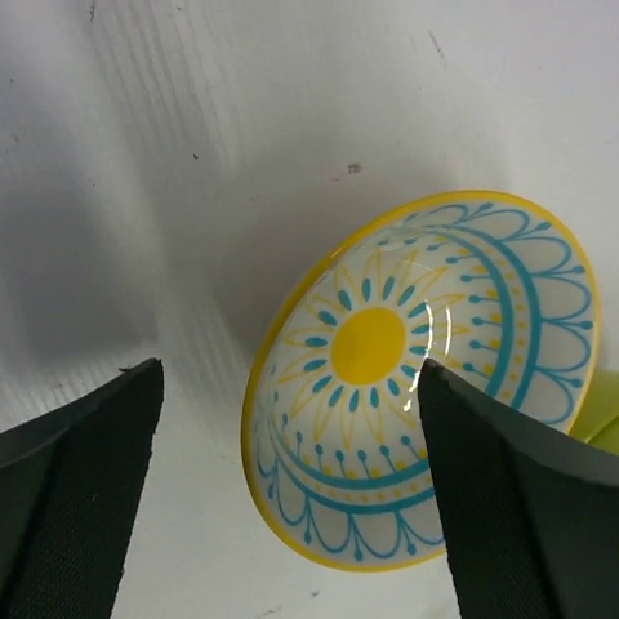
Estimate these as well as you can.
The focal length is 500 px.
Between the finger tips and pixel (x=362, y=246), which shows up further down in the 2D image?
The finger tips are further down in the 2D image.
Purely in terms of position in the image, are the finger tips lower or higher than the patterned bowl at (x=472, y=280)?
In the image, the finger tips appear lower than the patterned bowl at (x=472, y=280).
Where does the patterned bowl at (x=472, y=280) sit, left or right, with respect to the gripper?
My answer: right.
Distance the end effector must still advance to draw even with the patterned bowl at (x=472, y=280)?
The patterned bowl at (x=472, y=280): 44 millimeters.
